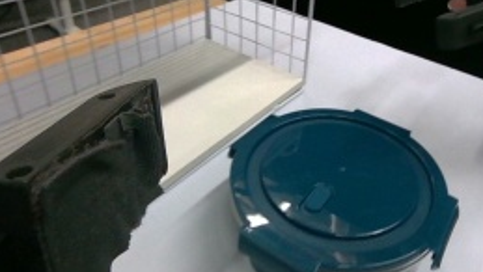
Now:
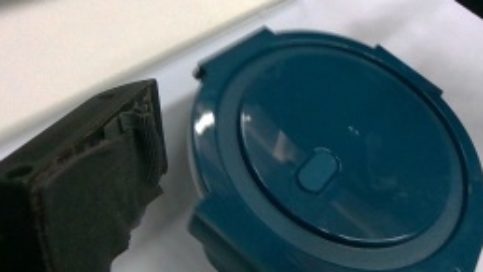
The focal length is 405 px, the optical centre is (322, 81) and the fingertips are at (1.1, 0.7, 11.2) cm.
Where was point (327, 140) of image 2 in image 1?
[323, 177]
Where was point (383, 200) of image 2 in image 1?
[368, 208]
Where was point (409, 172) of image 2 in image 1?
[386, 187]
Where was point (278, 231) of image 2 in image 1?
[295, 237]
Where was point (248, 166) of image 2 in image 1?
[271, 202]
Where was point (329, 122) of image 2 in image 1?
[323, 165]
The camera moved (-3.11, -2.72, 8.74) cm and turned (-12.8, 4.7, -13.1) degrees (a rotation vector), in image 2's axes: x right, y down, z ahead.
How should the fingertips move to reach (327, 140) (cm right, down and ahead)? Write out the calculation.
Match in image 1: (323, 177)
Lens distortion: small
Without the rotation = (323, 177) rotated by (12.8, -4.7, 13.1) degrees = (279, 80)
Parallax in y = 80 - 140 = -60 px
Pixels from centre = 80 - 81 = -1 px
Depth = (focal length * move down - pixels from centre * move ahead) / parallax = (405 * (-2.72) - (-1) * 8.74) / (-60) = (-1101.6 - (-8.74)) / (-60) = -1092.86 / (-60) = 18.2 cm
Right of the camera = (x - centre x) * depth / focal length = (327 - 322) * 18.2 / 405 = 0.2 cm
Down from the camera = (y - centre y) * depth / focal length = (140 - 81) * 18.2 / 405 = 2.7 cm
Offset = (right, down, depth) - fingertips = (0.2, 2.7, 18.2) - (1.1, 0.7, 11.2) = (-0.9, 2.0, 7.0) cm
Between the fingers? no
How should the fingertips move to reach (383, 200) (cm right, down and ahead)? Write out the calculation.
Match in image 1: (368, 208)
Lens distortion: small
Without the rotation = (368, 208) rotated by (12.8, -4.7, 13.1) degrees = (315, 117)
Parallax in y = 117 - 200 = -83 px
Pixels from centre = 117 - 81 = 36 px
Depth = (focal length * move down - pixels from centre * move ahead) / parallax = (405 * (-2.72) - 36 * 8.74) / (-83) = (-1101.6 - 314.64) / (-83) = -1416.24 / (-83) = 17.1 cm
Right of the camera = (x - centre x) * depth / focal length = (383 - 322) * 17.1 / 405 = 2.6 cm
Down from the camera = (y - centre y) * depth / focal length = (200 - 81) * 17.1 / 405 = 5.0 cm
Offset = (right, down, depth) - fingertips = (2.6, 5.0, 17.1) - (1.1, 0.7, 11.2) = (1.5, 4.3, 5.9) cm
Between the fingers? no
